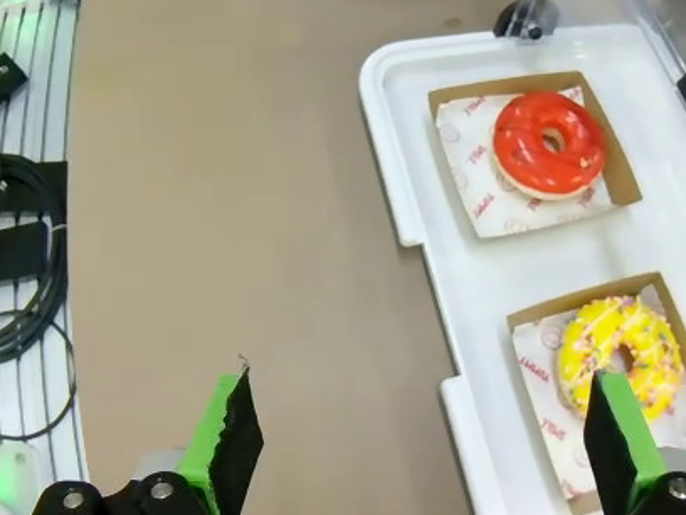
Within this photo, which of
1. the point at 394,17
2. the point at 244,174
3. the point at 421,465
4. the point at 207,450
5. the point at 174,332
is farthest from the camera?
the point at 394,17

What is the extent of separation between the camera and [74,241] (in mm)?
450

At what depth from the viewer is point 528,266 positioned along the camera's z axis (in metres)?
0.436

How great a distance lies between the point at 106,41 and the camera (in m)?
0.522

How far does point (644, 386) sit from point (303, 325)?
0.241 m

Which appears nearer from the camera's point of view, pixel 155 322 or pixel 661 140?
pixel 155 322

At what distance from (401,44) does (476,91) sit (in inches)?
3.00

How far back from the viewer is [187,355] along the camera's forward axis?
16.51 inches

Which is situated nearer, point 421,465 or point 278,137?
point 421,465

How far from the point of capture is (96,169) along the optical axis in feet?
1.552

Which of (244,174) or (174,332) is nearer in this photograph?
(174,332)

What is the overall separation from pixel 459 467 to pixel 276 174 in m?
0.257

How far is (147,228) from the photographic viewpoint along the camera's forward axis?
1.490ft

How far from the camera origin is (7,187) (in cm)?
61.0

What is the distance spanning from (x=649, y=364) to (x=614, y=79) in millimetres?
272

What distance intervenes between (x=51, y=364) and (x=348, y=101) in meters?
0.385

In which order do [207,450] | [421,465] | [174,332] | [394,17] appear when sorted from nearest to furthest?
[207,450]
[421,465]
[174,332]
[394,17]

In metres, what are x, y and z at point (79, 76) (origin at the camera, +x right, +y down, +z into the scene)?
(-0.245, -0.161, 0.507)

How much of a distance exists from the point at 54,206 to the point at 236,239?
0.896 feet

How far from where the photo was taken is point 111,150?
0.480 meters

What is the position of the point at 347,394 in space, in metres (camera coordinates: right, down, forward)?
(0.002, 0.094, 0.410)

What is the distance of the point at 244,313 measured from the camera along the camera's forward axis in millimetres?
430

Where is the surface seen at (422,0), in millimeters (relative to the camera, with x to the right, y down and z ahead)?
(73, -243, 539)
